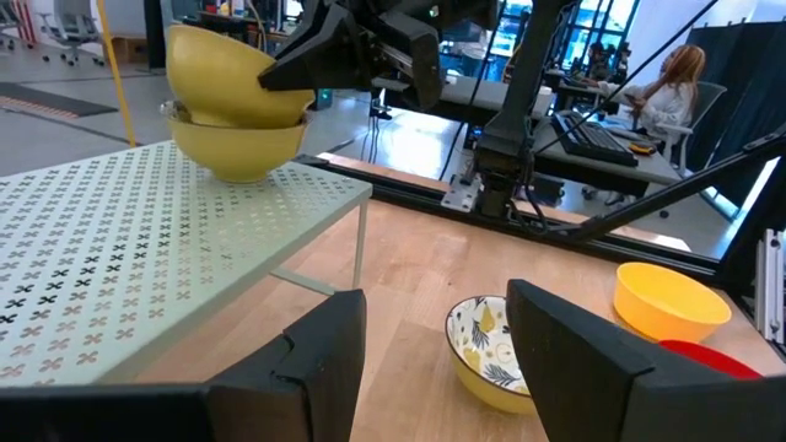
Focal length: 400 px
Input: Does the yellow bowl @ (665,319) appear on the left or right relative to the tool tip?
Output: right
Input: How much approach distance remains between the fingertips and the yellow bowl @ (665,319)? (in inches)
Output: about 10.9 inches
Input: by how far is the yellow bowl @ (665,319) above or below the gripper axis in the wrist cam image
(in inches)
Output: down by 7.5 inches
